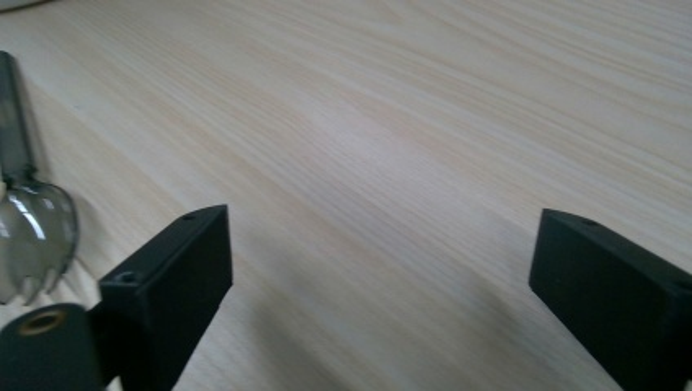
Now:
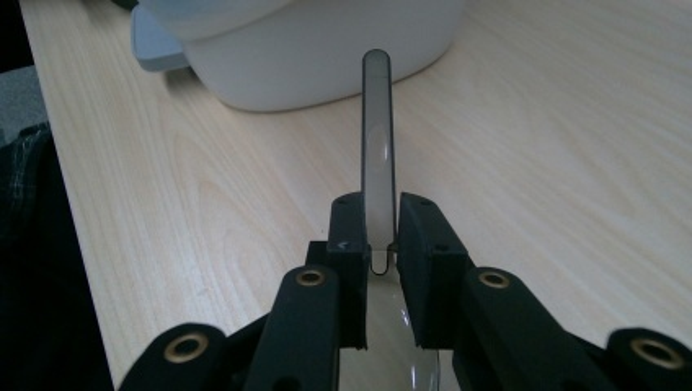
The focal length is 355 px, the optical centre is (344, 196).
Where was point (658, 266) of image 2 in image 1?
[422, 56]
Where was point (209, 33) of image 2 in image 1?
out of view
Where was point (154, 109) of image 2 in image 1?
out of view
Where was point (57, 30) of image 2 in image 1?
out of view
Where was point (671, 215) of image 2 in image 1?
[431, 16]
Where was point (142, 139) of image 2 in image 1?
out of view
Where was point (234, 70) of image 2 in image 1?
out of view
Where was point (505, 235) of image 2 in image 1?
[279, 65]
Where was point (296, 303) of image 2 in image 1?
on the gripper
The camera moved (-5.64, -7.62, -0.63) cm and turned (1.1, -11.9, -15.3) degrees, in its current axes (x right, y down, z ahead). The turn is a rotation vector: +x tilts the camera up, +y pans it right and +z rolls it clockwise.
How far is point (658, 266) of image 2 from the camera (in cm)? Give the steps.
Same point in image 1: (422, 56)
Lens distortion: small
Without the rotation = (422, 56) rotated by (-1.1, 11.9, 15.3) degrees = (540, 90)
Disparity in y = 90 − 266 = -176 px
Pixels from centre = 90 − 196 = -106 px
Depth = (focal length × move down − pixels from centre × move ahead) ÷ disparity = (355 × (-7.62) − (-106) × (-0.63)) ÷ (-176) = (-2705.1 − 66.78) ÷ (-176) = -2771.88 ÷ (-176) = 15.7 cm
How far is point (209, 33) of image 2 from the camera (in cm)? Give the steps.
Same point in image 1: out of view, so can't triangulate
Depth by eye ≈ 16.5 cm
